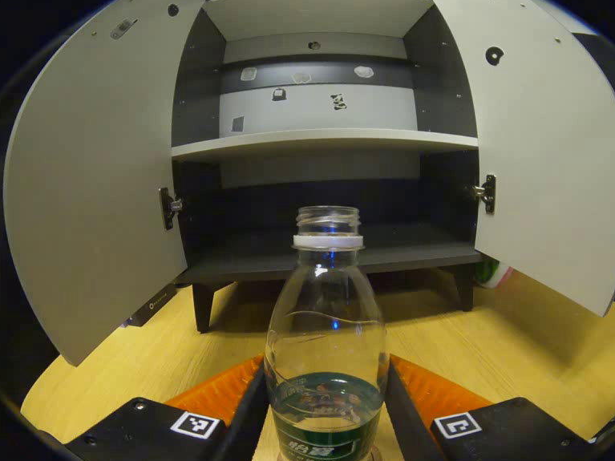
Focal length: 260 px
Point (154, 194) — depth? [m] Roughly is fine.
Approximately 0.28 m.

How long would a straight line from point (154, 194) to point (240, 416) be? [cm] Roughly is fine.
Approximately 29 cm.

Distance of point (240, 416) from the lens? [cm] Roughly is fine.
Approximately 7 cm.

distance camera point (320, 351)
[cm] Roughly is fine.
Approximately 9 cm.

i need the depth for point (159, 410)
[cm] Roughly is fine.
Approximately 6 cm.

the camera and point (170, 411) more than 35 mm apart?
Yep.

